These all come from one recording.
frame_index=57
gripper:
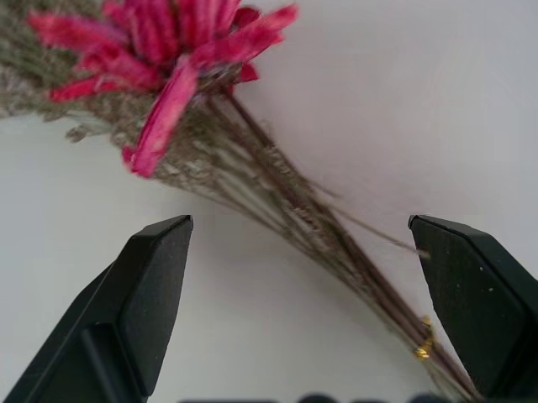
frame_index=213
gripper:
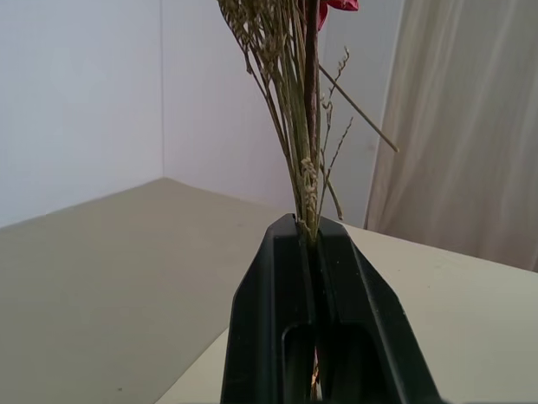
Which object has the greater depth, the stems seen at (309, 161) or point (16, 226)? Point (16, 226).
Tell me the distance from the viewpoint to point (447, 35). 126.7 centimeters.
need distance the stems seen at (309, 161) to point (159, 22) 74.1 centimeters.
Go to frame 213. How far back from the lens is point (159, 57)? 71.0 centimeters.
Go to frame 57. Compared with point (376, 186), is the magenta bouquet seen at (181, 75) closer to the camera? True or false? True.
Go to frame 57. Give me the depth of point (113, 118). 10.3 centimeters.
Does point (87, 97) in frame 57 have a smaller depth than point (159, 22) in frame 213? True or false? True.
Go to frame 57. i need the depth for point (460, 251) 7.8 centimeters.
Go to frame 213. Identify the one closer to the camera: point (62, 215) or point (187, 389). Point (187, 389).
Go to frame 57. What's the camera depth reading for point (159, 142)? 8.9 centimeters.
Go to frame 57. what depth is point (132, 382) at 6.5 centimeters.
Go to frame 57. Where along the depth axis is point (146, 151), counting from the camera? 8.9 centimeters.
